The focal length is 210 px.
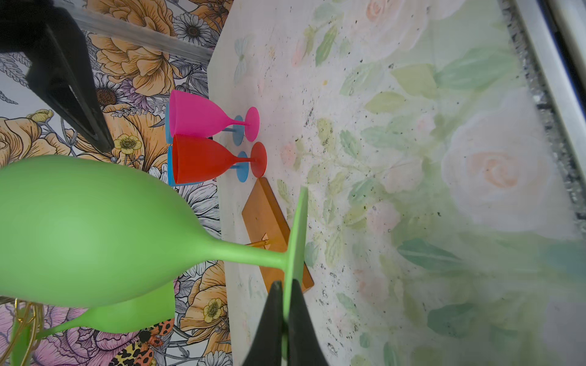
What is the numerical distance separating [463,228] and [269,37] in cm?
42.8

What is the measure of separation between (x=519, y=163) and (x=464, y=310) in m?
0.118

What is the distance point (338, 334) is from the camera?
0.286 meters

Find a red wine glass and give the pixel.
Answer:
[203, 162]

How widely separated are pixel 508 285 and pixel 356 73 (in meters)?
0.231

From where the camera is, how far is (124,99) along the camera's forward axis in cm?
63.3

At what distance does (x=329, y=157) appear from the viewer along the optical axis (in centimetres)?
29.2

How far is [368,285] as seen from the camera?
24.5 cm

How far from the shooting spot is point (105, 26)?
2.059 ft

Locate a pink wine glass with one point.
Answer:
[196,113]

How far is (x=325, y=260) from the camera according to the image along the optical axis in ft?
0.990

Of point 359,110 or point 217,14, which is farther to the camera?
point 217,14

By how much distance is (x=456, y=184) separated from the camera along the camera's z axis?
0.176 meters

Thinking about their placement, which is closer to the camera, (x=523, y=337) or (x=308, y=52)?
(x=523, y=337)

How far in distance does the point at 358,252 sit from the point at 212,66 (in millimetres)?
727

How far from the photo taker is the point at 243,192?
53.6cm

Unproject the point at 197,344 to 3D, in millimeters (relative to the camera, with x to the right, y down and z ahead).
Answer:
(-261, 464, 607)

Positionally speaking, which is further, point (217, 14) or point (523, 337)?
point (217, 14)

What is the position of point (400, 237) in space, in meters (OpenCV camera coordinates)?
(0.120, 0.059, 0.214)
